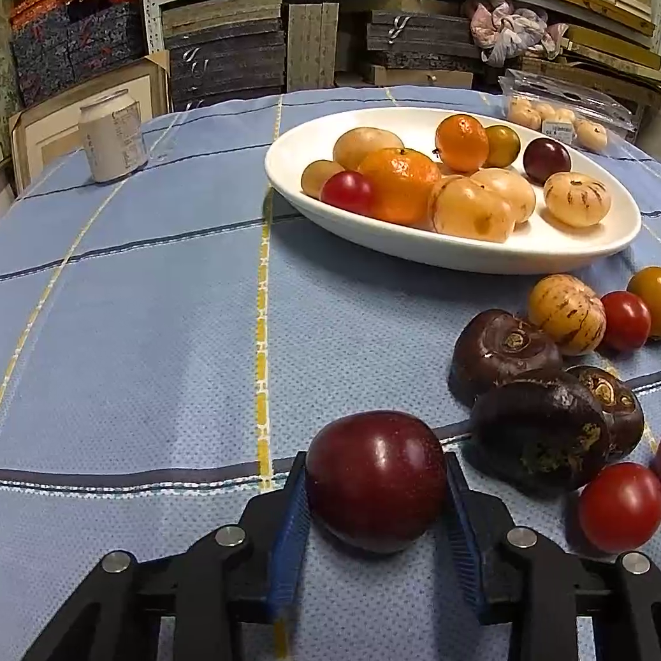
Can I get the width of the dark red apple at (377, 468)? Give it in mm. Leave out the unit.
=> 37
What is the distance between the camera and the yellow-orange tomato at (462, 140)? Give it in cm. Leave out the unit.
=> 24.6
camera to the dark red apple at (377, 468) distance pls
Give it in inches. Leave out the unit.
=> 3.8
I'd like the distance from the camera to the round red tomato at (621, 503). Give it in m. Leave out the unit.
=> 0.098
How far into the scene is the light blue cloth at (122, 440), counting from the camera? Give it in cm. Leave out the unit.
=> 13.0
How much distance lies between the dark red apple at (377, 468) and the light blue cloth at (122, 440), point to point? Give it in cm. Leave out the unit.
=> 10.7
